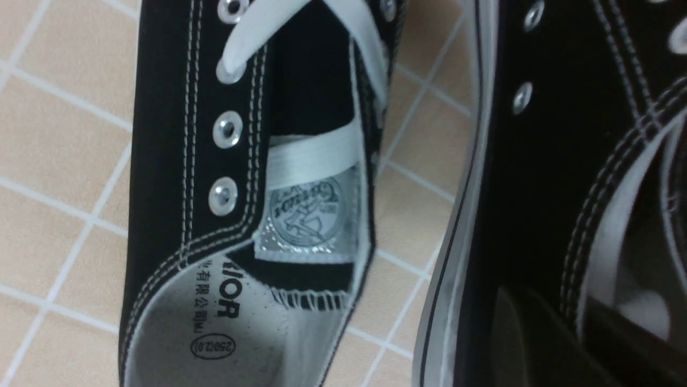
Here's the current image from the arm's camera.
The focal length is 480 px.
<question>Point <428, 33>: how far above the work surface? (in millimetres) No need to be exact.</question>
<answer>0</answer>
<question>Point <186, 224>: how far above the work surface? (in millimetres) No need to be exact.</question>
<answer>74</answer>
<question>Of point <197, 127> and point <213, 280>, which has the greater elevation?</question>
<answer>point <197, 127></answer>
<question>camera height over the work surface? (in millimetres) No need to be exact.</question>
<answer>211</answer>
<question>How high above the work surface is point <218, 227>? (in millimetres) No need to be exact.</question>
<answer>83</answer>
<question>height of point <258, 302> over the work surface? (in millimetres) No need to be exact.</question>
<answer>21</answer>
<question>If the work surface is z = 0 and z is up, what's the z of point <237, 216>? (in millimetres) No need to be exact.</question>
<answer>87</answer>
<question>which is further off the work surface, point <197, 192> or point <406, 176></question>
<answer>point <197, 192></answer>
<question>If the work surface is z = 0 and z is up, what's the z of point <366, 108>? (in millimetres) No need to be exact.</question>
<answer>79</answer>
